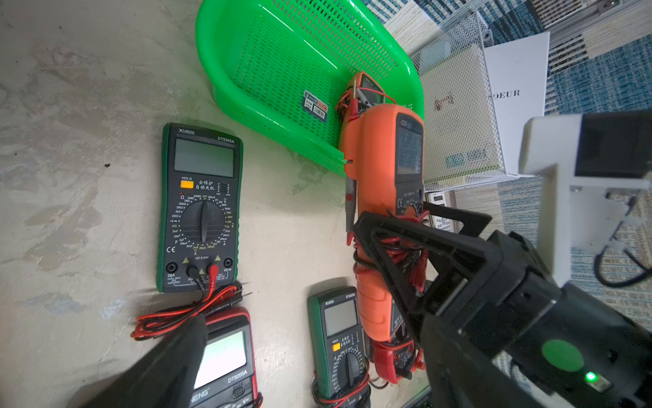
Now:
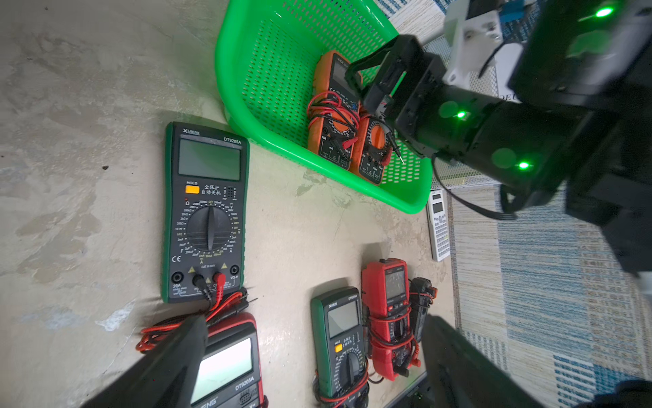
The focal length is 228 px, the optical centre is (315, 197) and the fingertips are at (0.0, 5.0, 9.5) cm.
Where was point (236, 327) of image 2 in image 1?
[229, 320]
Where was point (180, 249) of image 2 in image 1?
[174, 240]
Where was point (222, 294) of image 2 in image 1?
[215, 284]
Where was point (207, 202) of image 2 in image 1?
[201, 196]
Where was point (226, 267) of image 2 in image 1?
[220, 260]
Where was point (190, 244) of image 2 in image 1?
[184, 235]
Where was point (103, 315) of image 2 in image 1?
[101, 303]
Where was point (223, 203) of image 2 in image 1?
[217, 198]
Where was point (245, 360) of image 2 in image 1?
[238, 354]
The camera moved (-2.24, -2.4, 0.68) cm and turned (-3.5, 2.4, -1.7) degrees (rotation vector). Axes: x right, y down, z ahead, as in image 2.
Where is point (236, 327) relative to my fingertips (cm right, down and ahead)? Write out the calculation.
Match in image 1: (229, 320)
Lens distortion: small
Without the rotation = (229, 320) rotated by (3.5, -2.4, 1.7) degrees = (217, 302)
Parallax in y = 302 - 327 = -25 px
Pixels from centre = 302 - 197 = 105 px
Depth = (focal length * move down - pixels from centre * move ahead) / parallax = (228 * (-2.4) - 105 * 0.68) / (-25) = (-547.2 - 71.4) / (-25) = -618.6 / (-25) = 24.7 cm
Right of the camera: about -8.5 cm
Down from the camera: about 13.2 cm
From the fingertips = (right, down, depth) - fingertips = (-8.5, 13.2, 24.7) - (0.0, 5.0, 9.5) = (-8.5, 8.2, 15.2) cm
Is that point where the fingertips would close? no
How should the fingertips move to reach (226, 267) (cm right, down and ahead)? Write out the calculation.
Match in image 1: (220, 260)
Lens distortion: small
Without the rotation = (220, 260) rotated by (3.5, -2.4, 1.7) degrees = (208, 243)
Parallax in y = 243 - 267 = -24 px
Pixels from centre = 243 - 197 = 46 px
Depth = (focal length * move down - pixels from centre * move ahead) / parallax = (228 * (-2.4) - 46 * 0.68) / (-24) = (-547.2 - 31.28) / (-24) = -578.48 / (-24) = 24.1 cm
Right of the camera: about -9.3 cm
Down from the camera: about 6.9 cm
From the fingertips = (right, down, depth) - fingertips = (-9.3, 6.9, 24.1) - (0.0, 5.0, 9.5) = (-9.3, 1.9, 14.6) cm
Is that point where the fingertips would close? no
